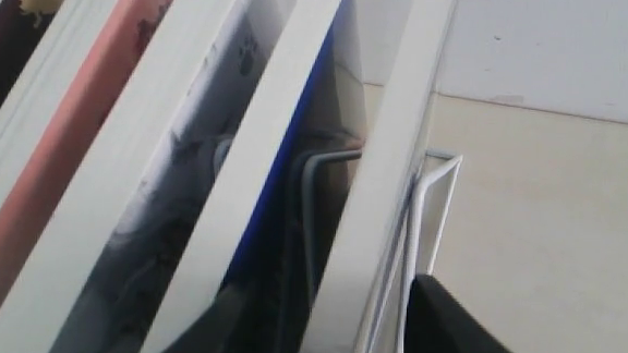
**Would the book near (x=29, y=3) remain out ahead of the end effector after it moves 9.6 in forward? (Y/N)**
N.

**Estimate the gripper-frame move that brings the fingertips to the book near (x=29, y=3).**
Left by 4.2 in, up by 2.4 in and forward by 4.0 in.

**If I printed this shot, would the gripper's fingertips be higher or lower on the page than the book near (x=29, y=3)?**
Lower.

